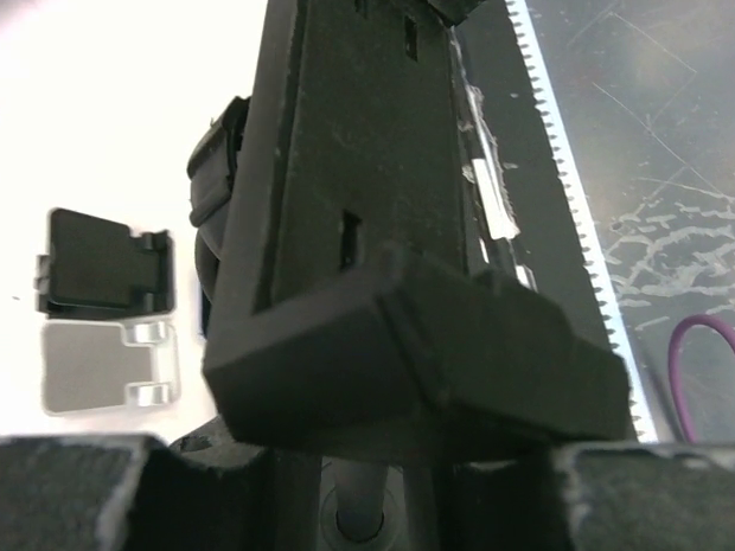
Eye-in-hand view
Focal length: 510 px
Q: Which sits further from the lens, the spot at pixel <589, 204> or the spot at pixel <65, 91>?
A: the spot at pixel <65, 91>
Q: Need depth of the spot at pixel <18, 204> from the camera.
A: 47.2 cm
Q: Is the spot at pixel <104, 168> nearer to the point the photo was taken from than the spot at pixel <612, 327>? (yes/no)
A: no
Q: Say the depth of the spot at pixel <541, 154>.
A: 41.6 cm
